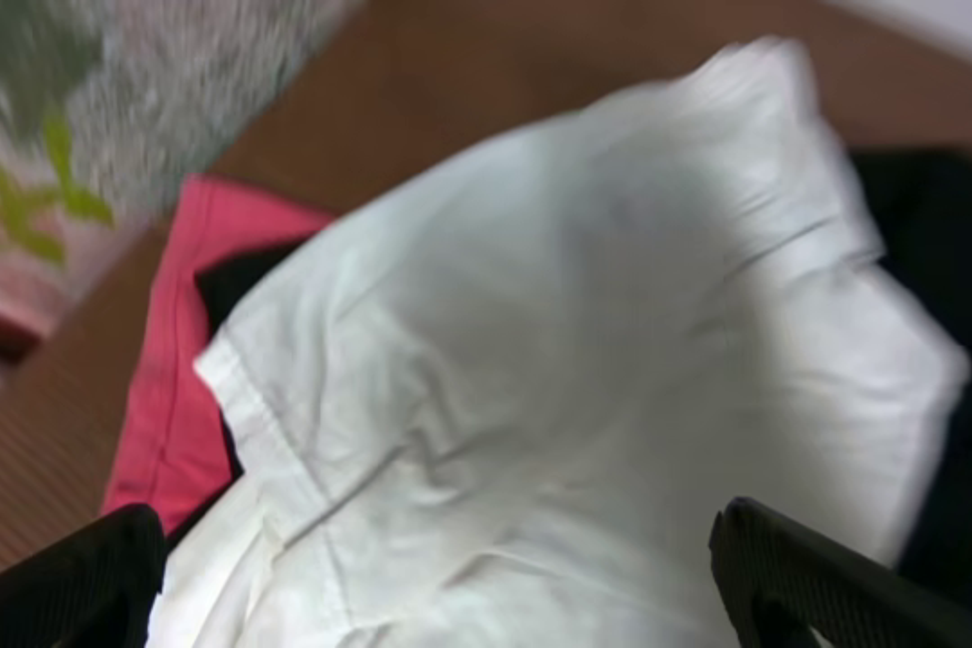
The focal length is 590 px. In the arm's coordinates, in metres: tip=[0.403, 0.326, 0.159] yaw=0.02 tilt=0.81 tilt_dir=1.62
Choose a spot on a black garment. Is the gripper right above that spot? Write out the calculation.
Black garment: pixel (936, 200)
Going straight down, the gripper lands at: (446, 538)
Error right in the picture ≈ 0.223 m
Error up in the picture ≈ 0.147 m
Picture right, in the arm's axes = (cos(yaw), sin(yaw)) = (cos(0.02), sin(0.02)) = (1.000, 0.020)
Picture up, in the arm's axes = (-sin(yaw), cos(yaw)) = (-0.020, 1.000)
Move = error right · picture right + error up · picture up = 0.223 · (1.000, 0.020) + 0.147 · (-0.020, 1.000) = (0.220, 0.151) m
Target = tip + move = (0.403, 0.326) + (0.220, 0.151) = (0.623, 0.477) m
Length of the move = √(0.220² + 0.151²) = 0.267 m
Lined up (within 0.02 m)? 0.267 ≥ 0.02, so no
